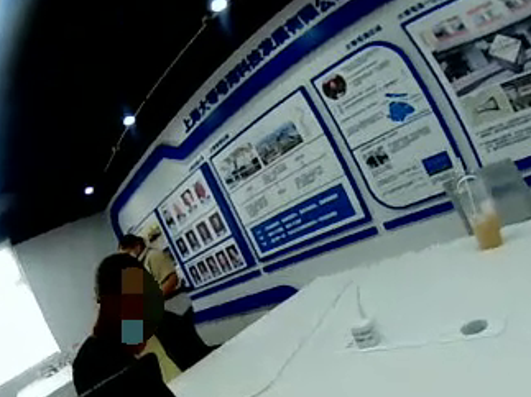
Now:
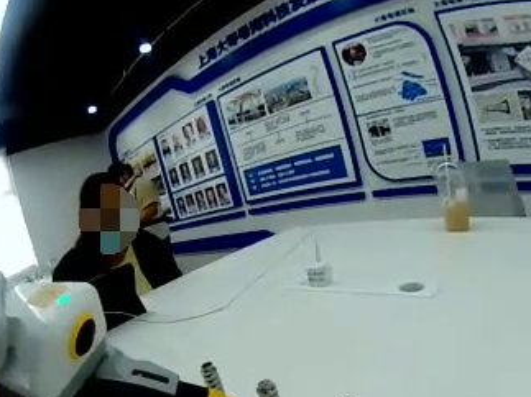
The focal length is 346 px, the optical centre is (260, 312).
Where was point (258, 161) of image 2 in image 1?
[263, 216]
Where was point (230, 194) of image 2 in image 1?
[242, 254]
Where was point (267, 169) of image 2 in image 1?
[273, 223]
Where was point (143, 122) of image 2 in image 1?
[142, 195]
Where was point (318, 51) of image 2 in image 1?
[298, 92]
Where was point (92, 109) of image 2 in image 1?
[89, 189]
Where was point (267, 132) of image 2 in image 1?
[266, 185]
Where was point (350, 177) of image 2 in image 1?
[359, 214]
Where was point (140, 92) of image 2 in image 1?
[133, 166]
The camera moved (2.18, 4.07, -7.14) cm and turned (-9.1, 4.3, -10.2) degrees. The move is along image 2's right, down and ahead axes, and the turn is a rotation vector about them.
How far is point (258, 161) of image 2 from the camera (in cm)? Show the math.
Same point in image 1: (263, 216)
Lens distortion: too large to triangulate
Depth by eye ≈ 276.4 cm
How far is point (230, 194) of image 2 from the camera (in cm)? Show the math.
Same point in image 1: (242, 254)
Lens distortion: too large to triangulate
Depth by eye ≈ 317.7 cm
